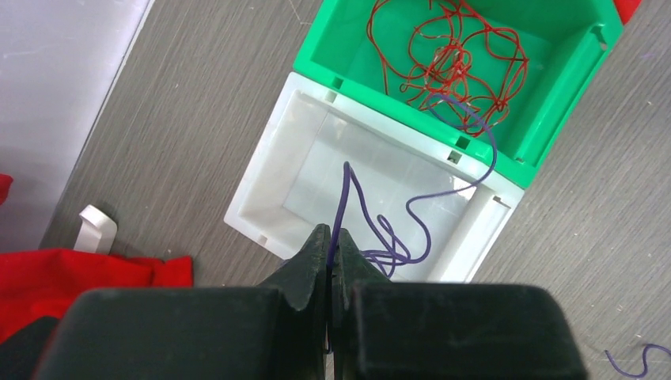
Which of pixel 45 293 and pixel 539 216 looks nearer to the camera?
pixel 539 216

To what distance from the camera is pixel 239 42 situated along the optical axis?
331 mm

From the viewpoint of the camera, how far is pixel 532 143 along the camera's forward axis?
0.745 ft

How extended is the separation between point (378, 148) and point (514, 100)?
11.2 centimetres

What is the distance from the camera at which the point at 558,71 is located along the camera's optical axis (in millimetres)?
227

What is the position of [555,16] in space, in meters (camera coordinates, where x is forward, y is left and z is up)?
(0.227, -0.148, 0.118)

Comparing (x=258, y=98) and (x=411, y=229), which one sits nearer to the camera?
(x=411, y=229)

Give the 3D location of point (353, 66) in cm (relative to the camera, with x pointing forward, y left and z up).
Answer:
(29.5, -1.6, 10.8)

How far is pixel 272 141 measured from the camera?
0.242 meters

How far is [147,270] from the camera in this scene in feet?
1.132

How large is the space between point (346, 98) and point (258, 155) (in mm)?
75

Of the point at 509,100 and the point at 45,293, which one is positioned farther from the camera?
the point at 45,293

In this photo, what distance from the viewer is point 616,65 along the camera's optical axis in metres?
0.250

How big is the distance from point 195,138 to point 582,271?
0.365 metres

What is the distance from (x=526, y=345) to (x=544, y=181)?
0.278 meters

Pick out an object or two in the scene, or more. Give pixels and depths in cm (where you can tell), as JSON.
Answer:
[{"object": "white bin", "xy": [261, 178], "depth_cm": 25.3}, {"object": "green bin", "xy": [554, 119], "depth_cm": 22.8}, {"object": "thin purple cable", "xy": [396, 237]}]

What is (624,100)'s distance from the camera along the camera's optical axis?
24.9 centimetres

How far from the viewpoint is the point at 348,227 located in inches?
12.10
